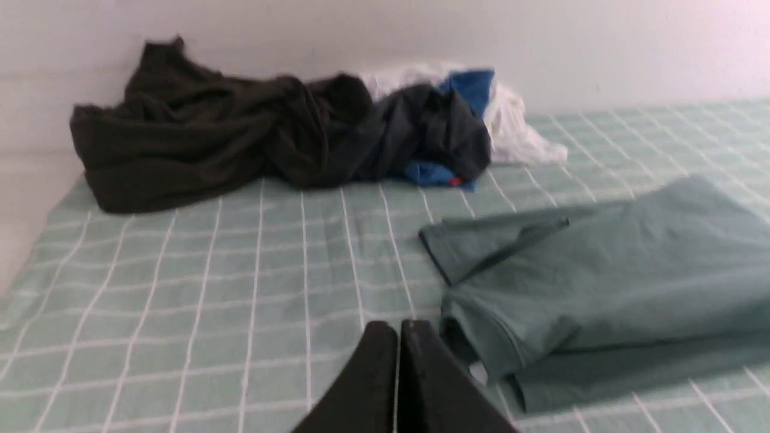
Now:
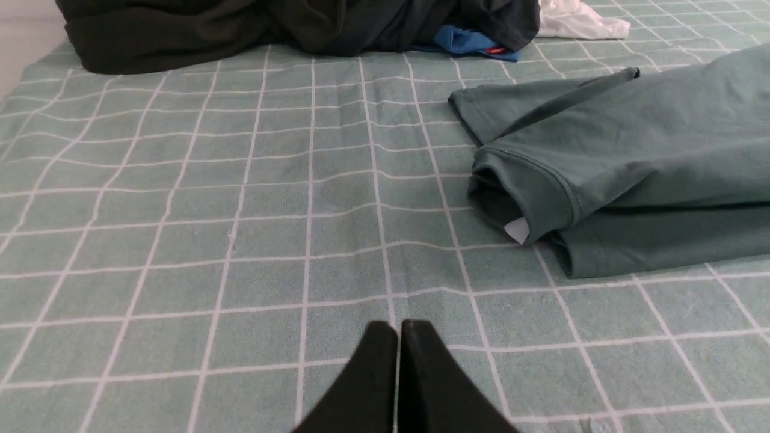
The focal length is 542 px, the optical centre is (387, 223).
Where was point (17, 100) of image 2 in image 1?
[43, 247]
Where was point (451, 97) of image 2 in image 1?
[421, 232]
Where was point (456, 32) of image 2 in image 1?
[422, 168]
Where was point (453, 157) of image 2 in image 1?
[425, 293]
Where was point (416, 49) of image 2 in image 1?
[389, 179]
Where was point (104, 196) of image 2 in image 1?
[133, 348]
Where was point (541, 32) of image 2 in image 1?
[493, 160]
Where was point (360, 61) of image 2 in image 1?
[342, 195]
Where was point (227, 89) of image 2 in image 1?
[229, 229]
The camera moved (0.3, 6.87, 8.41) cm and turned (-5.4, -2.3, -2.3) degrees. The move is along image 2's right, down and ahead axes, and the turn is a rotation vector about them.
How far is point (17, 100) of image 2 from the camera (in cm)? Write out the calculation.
Same point in image 1: (43, 247)
Lens distortion: small
Without the rotation = (43, 247) rotated by (5.4, 2.3, 2.3) degrees = (73, 183)
Disparity in y = 183 − 100 = 83 px
Pixels from centre = 183 − 223 = -40 px
Depth = (focal length × move down − pixels from centre × move ahead) ÷ disparity = (542 × 6.87 − (-40) × 8.41) ÷ 83 = (3723.54 − (-336.4)) ÷ 83 = 4059.94 ÷ 83 = 48.9 cm
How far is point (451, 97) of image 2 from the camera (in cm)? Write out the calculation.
Same point in image 1: (421, 232)
Lens distortion: small
Without the rotation = (421, 232) rotated by (5.4, 2.3, 2.3) degrees = (444, 183)
Disparity in y = 183 − 97 = 86 px
Pixels from centre = 183 − 223 = -40 px
Depth = (focal length × move down − pixels from centre × move ahead) ÷ disparity = (542 × 6.87 − (-40) × 8.41) ÷ 86 = (3723.54 − (-336.4)) ÷ 86 = 4059.94 ÷ 86 = 47.2 cm
